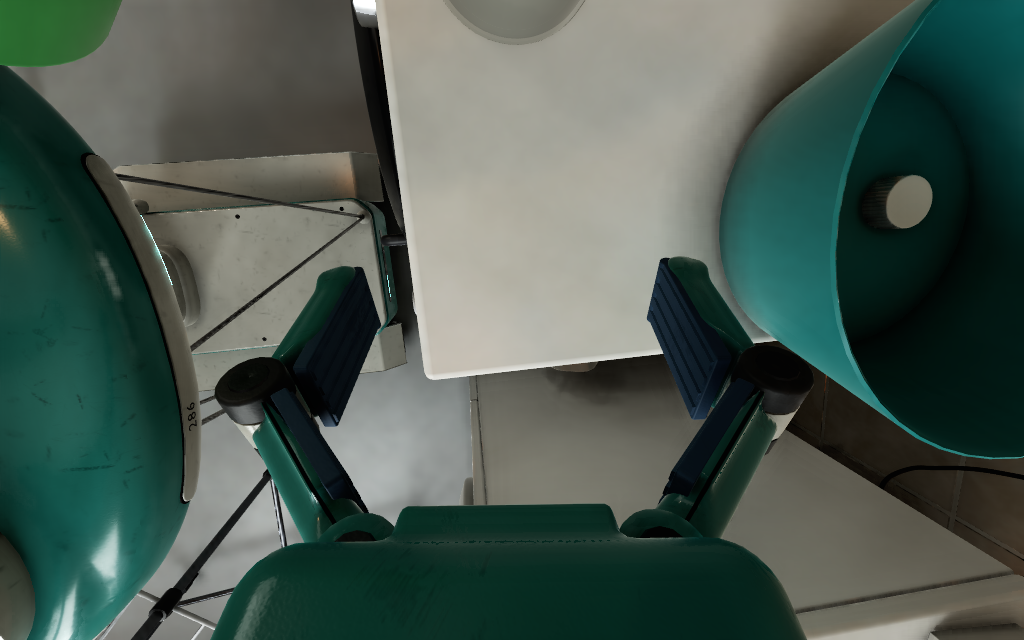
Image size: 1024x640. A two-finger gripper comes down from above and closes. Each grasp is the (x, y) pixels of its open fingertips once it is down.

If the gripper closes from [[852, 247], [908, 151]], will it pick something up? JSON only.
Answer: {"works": true}

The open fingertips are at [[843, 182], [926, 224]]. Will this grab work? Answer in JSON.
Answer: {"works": true}

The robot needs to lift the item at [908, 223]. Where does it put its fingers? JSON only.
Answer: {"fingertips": [[881, 243], [891, 161]]}

